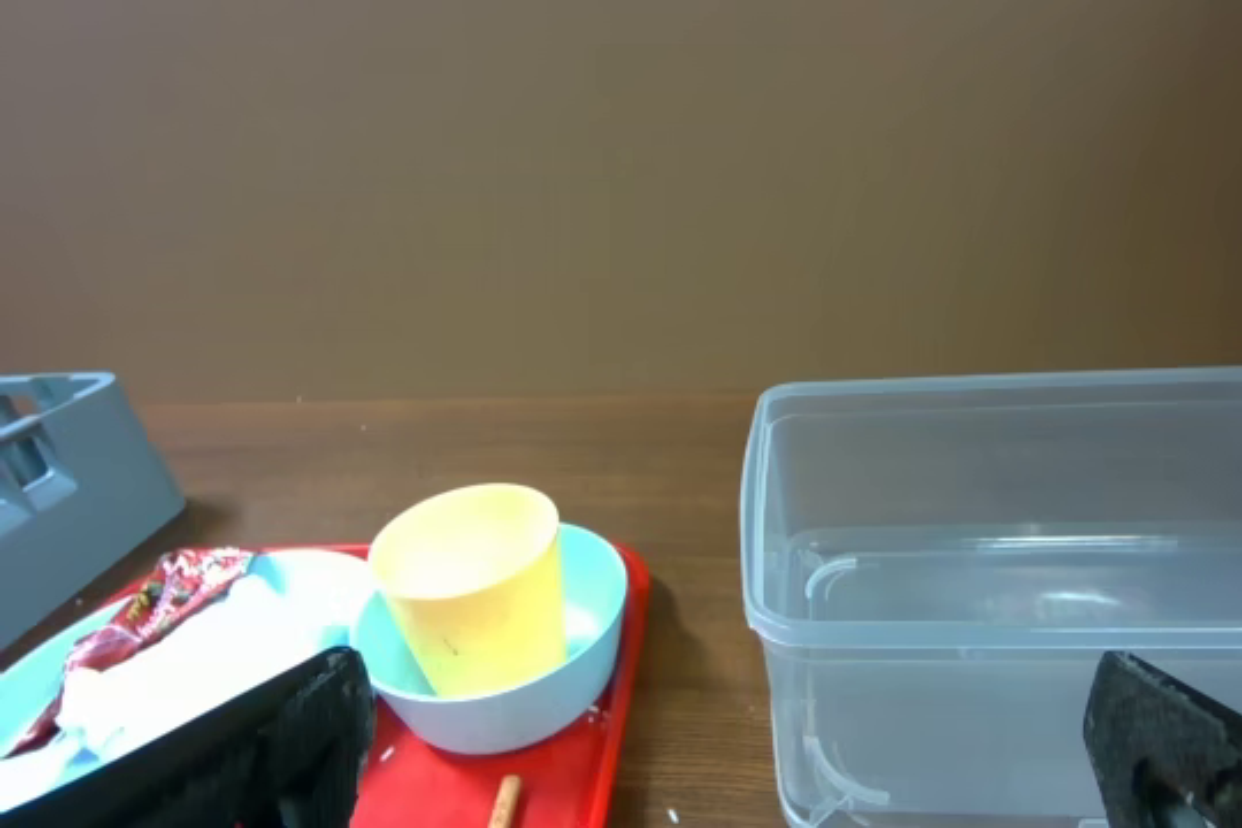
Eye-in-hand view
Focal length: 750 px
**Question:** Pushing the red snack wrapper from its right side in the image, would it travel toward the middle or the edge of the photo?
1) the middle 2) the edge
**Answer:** 2

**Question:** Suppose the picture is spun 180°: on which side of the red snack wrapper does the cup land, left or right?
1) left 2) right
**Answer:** 1

